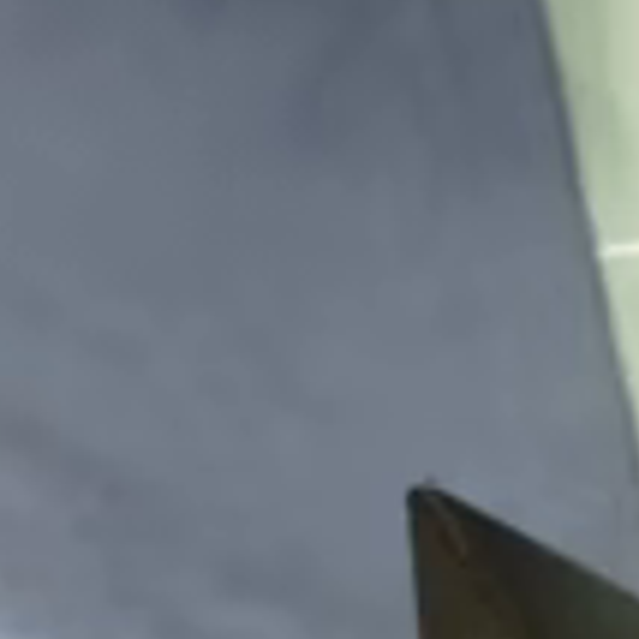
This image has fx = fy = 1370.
Compute the depth of the surface at <158, 486> in camera coordinates. A rough figure will do.
0.29 m

How far is it from the surface at <618, 612> over to the surface at <426, 188>? A rough figure will do.
0.10 m

Please tell me the depth of the surface at <426, 188> as seen from the camera. A rough figure will do.
0.24 m

If I'm looking through this camera, how far away is the surface at <618, 122>? A rough figure will do.
0.22 m

Which one is more in the foreground, the surface at <158, 606> or the surface at <618, 612>?
the surface at <618, 612>

Taking depth into account, what's the distance between the surface at <612, 367> and the surface at <158, 486>? A rough figure will do.
0.10 m

